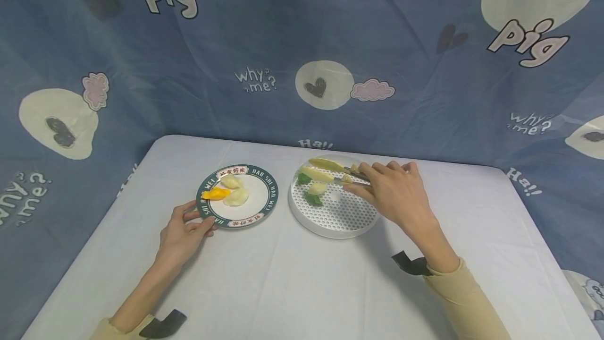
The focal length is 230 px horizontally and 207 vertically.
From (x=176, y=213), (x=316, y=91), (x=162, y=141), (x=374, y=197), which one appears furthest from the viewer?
(x=162, y=141)

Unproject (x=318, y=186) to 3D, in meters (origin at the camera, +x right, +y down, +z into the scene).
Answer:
(0.021, 0.045, 0.566)

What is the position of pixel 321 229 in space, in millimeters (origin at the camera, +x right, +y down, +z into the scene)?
(26, 147, 506)

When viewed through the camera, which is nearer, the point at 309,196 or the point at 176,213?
the point at 176,213

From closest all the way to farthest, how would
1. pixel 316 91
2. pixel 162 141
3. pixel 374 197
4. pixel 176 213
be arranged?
pixel 374 197 < pixel 176 213 < pixel 316 91 < pixel 162 141

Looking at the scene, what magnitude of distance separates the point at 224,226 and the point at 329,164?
0.877ft

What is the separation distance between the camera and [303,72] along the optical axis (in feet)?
1.53

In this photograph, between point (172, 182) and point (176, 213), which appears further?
point (172, 182)

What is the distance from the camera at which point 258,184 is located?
1.804 ft

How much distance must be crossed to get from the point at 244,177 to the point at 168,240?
21.8 centimetres

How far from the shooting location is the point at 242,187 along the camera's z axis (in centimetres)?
53.5

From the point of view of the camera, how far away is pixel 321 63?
1.439ft

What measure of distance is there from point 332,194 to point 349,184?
13.1cm

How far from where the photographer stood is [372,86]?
0.48 metres

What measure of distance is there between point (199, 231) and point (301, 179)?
0.25 meters

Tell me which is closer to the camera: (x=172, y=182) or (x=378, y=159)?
(x=172, y=182)

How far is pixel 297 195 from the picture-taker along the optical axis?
548 millimetres

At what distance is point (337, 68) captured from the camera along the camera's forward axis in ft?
1.45

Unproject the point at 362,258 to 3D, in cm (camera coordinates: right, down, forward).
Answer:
(11.1, 20.7, 47.9)

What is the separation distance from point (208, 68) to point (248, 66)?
9.0 centimetres

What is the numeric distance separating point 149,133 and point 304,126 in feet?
1.31

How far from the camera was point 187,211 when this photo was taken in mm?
494

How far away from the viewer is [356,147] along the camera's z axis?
0.66 m
